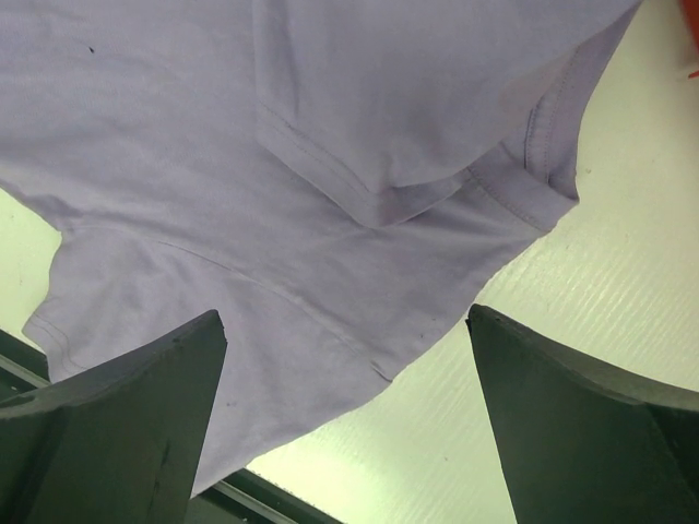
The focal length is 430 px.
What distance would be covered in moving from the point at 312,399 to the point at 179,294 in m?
0.107

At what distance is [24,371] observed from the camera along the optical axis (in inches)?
11.78

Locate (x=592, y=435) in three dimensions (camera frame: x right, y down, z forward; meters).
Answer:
(0.043, 0.030, 0.075)

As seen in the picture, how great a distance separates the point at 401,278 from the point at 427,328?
0.033 meters

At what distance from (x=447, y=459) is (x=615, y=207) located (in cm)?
17.8

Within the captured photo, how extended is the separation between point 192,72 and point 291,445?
237 millimetres

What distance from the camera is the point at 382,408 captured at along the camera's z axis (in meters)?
0.266

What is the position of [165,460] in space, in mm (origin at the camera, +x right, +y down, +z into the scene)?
(-44, 46, 101)

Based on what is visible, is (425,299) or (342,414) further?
(342,414)

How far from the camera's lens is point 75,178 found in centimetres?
25.8

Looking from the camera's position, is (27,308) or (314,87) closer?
(314,87)

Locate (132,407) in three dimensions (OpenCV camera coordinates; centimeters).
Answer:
(-4.5, 2.9, 8.6)

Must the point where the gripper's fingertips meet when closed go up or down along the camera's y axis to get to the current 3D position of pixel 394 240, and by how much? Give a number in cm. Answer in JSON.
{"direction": "up", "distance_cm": 3.3}

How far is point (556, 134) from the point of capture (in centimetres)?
21.8

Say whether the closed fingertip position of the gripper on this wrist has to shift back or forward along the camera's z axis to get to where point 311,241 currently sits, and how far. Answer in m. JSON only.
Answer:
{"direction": "forward", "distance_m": 0.098}

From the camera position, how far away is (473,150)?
0.738 feet

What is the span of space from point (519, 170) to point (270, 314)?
164 mm

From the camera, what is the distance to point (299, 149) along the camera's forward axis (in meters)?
0.237

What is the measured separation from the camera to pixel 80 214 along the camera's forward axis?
263mm

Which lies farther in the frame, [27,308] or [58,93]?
[27,308]

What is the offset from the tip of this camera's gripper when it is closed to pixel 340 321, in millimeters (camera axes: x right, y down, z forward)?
(-5, 15, 107)

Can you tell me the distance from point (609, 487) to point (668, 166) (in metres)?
0.206

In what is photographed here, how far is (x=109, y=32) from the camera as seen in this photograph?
0.774ft

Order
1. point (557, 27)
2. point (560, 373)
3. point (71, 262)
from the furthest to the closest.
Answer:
point (71, 262)
point (557, 27)
point (560, 373)

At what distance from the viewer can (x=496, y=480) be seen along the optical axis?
0.267 metres

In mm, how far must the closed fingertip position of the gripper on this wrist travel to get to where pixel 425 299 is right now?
107

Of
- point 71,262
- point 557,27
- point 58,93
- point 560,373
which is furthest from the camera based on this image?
point 71,262
